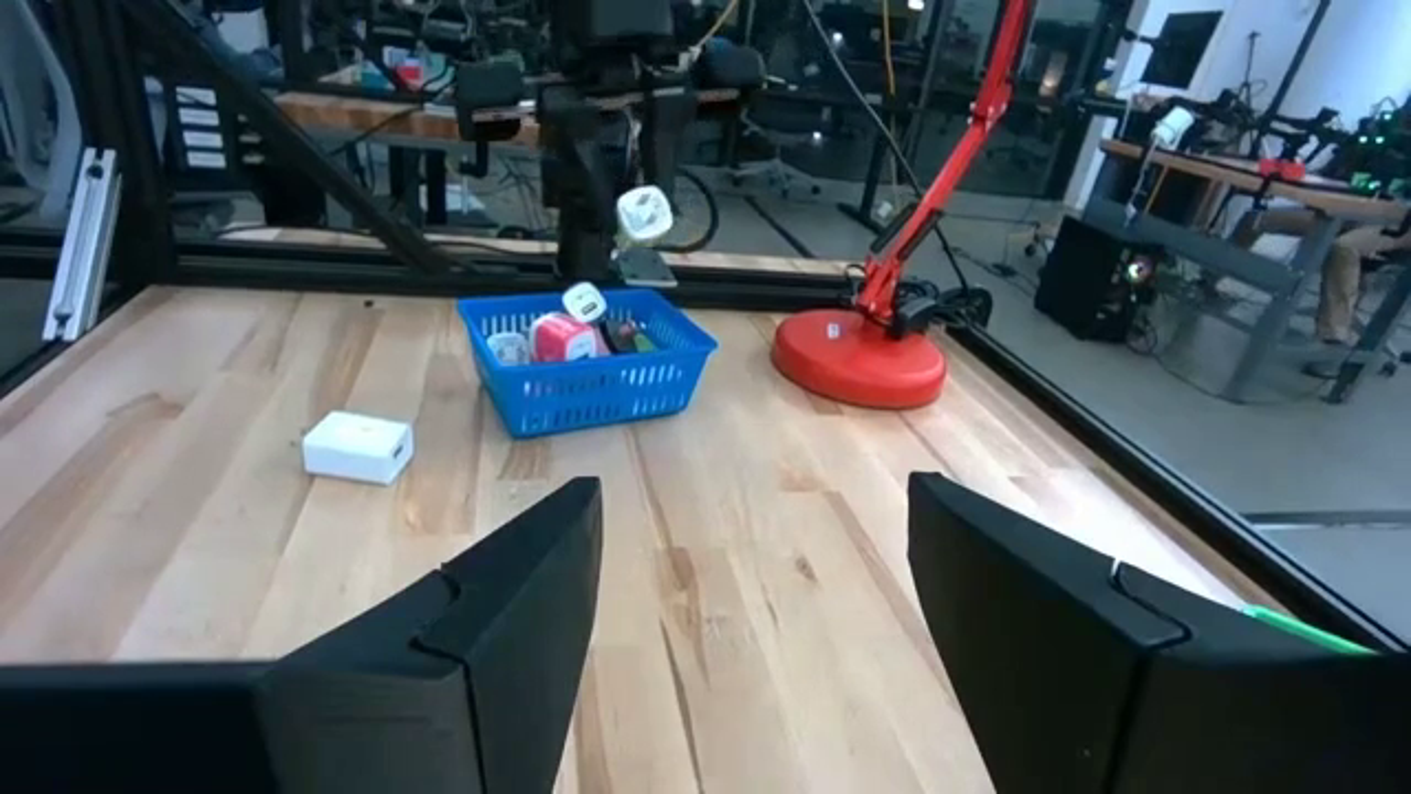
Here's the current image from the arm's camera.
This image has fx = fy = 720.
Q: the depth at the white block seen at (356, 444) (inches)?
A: 15.4 in.
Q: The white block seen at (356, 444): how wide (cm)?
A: 3.6 cm.
